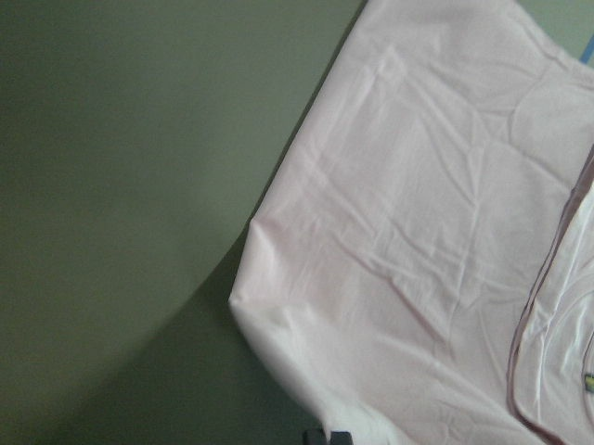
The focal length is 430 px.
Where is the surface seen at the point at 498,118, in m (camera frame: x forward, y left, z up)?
(0.391, -0.183, 0.097)

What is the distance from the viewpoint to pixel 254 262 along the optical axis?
0.313 meters

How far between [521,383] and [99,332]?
35.2cm

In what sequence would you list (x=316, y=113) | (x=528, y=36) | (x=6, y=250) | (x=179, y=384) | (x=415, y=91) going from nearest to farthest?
(x=6, y=250) → (x=179, y=384) → (x=316, y=113) → (x=415, y=91) → (x=528, y=36)

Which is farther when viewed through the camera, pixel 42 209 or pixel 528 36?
pixel 528 36

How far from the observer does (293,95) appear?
33.1 cm

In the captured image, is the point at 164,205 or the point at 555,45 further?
the point at 555,45

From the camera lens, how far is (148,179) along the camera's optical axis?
11.64 inches

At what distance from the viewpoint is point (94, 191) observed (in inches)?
11.22

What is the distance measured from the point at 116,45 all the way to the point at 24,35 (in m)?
0.055

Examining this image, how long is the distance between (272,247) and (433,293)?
0.146m

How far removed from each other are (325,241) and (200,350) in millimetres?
120

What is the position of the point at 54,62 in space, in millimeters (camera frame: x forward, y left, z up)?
(281, 159, 106)

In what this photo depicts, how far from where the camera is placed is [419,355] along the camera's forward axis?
0.354 m

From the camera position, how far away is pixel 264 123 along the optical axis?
323 mm

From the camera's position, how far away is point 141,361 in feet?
0.943

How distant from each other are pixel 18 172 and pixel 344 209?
8.86 inches

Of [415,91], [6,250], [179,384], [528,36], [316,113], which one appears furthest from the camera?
[528,36]

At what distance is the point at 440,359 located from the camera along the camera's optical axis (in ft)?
1.182

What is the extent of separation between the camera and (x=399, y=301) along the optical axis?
1.151ft

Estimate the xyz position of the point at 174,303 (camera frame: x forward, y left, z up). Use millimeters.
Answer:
(296, 84, -54)

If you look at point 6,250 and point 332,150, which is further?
point 332,150

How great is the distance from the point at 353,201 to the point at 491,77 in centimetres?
18.2
